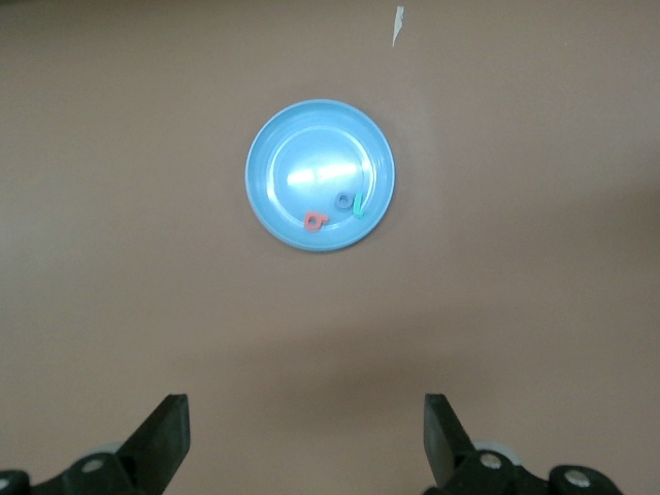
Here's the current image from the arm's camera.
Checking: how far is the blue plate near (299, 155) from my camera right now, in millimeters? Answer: Approximately 544 millimeters.
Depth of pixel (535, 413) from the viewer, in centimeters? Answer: Estimated at 55.6 centimeters.
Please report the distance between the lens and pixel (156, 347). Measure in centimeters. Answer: 56.6 centimeters, roughly.
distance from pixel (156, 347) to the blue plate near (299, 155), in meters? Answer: It's about 0.338 meters.
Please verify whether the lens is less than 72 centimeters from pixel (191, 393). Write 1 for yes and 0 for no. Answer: 1
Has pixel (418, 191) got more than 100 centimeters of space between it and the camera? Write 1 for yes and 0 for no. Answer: 0
